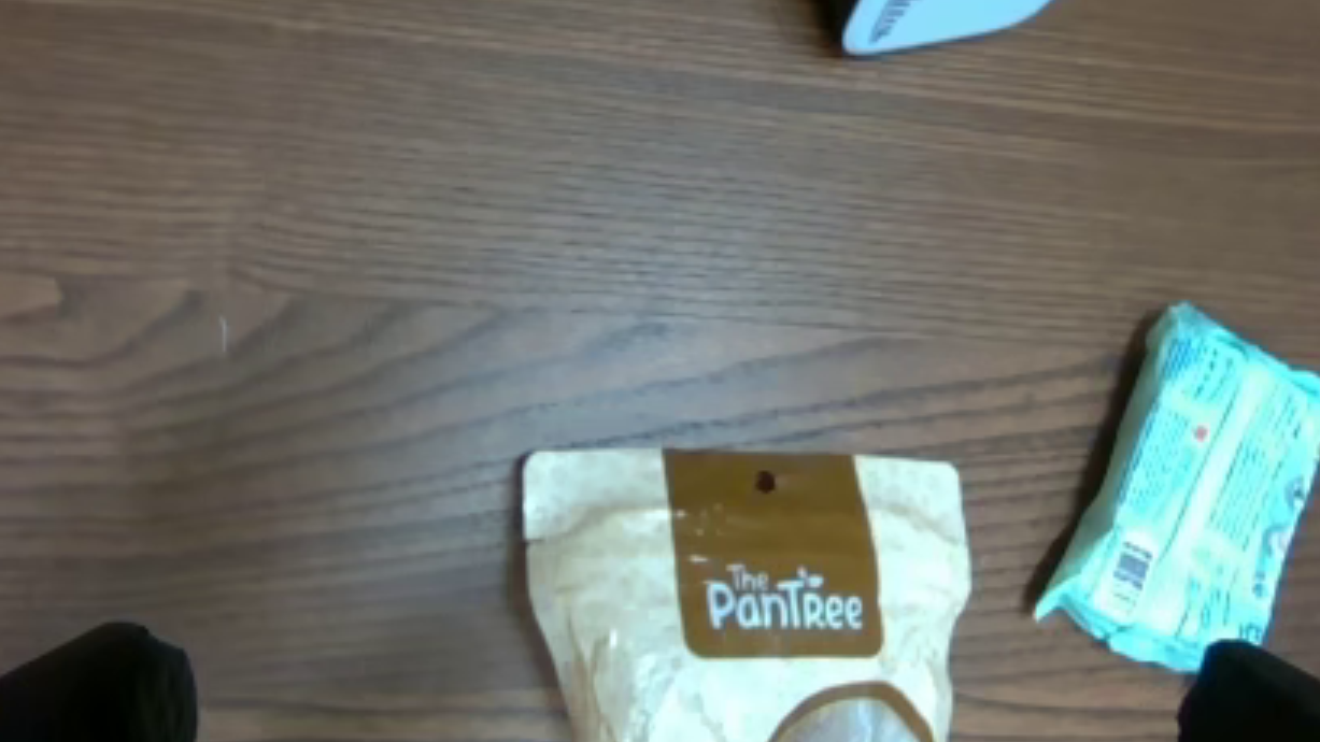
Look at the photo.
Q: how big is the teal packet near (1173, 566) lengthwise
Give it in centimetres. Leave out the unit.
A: 11.8
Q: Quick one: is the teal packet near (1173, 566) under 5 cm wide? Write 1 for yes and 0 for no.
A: 0
